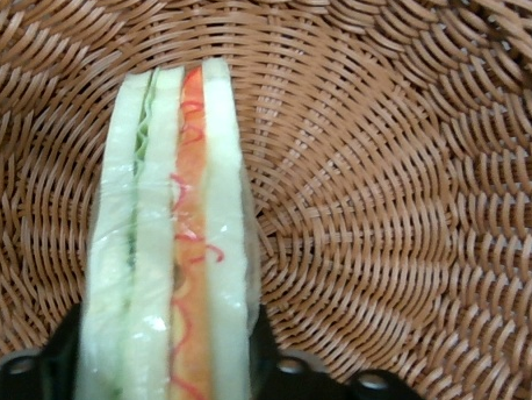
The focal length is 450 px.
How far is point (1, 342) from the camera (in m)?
0.218
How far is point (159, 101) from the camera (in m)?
0.176
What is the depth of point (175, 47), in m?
0.203
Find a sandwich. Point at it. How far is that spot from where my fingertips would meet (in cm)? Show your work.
Where the fingertips would meet: at (171, 325), depth ≈ 16.3 cm
Sandwich: at (172, 279), depth ≈ 13.7 cm
Forward = object depth - fingertip depth = 13.7 - 16.3 = -2.6 cm
Right of the fingertips ≈ 0.2 cm
Down from the fingertips ≈ -2.2 cm
Distance = √(forward² + right² + down²) = √((-2.6)² + 0.2² + (-2.2)²) = 3.4 cm
